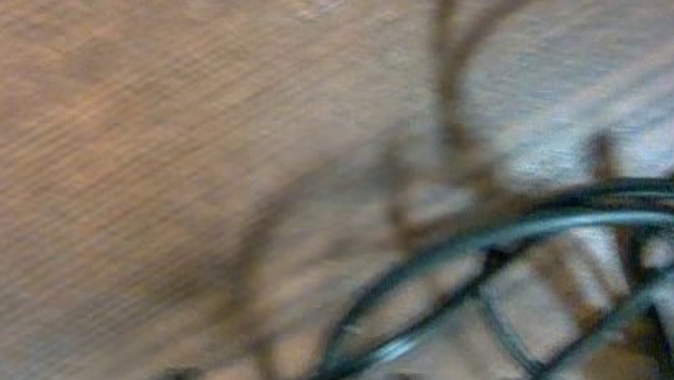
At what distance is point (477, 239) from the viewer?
11.8 cm

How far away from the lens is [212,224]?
110mm

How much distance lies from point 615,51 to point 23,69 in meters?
0.133

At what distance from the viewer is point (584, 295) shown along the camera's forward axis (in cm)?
13.8

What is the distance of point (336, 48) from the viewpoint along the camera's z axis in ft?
0.378

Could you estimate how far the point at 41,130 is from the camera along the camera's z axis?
0.100 m

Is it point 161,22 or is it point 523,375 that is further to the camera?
point 523,375

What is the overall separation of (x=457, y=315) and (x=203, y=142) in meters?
0.071

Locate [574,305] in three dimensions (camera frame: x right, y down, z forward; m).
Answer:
(0.060, 0.029, 0.137)

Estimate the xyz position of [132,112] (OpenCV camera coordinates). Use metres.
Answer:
(-0.041, -0.015, 0.104)

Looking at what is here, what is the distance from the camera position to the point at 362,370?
120 millimetres

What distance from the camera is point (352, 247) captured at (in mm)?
119

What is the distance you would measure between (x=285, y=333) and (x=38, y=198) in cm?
5.8

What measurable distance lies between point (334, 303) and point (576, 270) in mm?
63

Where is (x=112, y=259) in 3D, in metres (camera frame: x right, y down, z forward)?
(-0.045, 0.014, 0.105)

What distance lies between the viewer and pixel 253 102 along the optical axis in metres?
0.111

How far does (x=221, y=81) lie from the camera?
10.9 cm

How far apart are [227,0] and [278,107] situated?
24mm

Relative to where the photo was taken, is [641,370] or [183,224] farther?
[641,370]

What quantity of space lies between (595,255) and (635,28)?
0.057 metres
